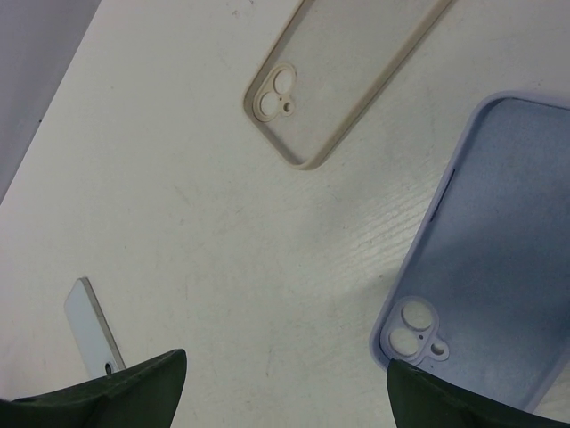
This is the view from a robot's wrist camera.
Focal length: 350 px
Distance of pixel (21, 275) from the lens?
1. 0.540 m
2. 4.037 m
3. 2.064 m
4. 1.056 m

1. 0.540 m

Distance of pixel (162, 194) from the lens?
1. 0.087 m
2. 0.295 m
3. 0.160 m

2. 0.295 m

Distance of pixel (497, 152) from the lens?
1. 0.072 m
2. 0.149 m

2. 0.149 m

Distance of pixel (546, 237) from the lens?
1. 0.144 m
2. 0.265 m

1. 0.144 m

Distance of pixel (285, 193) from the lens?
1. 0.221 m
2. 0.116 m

1. 0.221 m

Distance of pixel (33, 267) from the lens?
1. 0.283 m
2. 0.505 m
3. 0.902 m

2. 0.505 m

